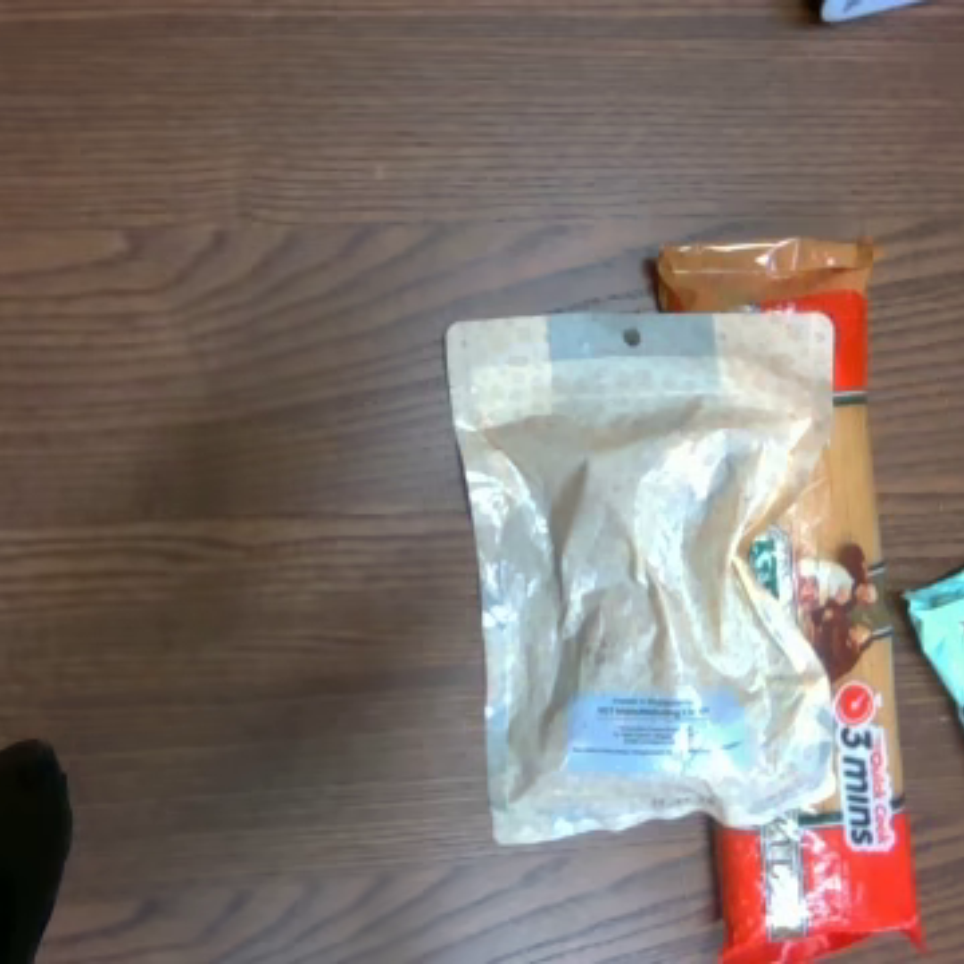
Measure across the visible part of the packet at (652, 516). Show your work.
Physical size ≈ 21.6 cm
Opposite edges: (636, 316), (678, 815)
Size in the image = √((678 − 636)² + (815 − 316)²) = 501 px
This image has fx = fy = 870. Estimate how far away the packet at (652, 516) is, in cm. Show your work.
Depth = focal length × physical size / size in the image = 870 × 21.6 / 501 = 37.5 cm
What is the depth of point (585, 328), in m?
0.375
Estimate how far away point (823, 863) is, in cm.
37.7
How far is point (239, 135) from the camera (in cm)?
36.6
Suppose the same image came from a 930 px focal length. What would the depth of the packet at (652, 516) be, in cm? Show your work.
Depth = focal length × physical size / size in the image = 930 × 21.6 / 501 = 40.1 cm
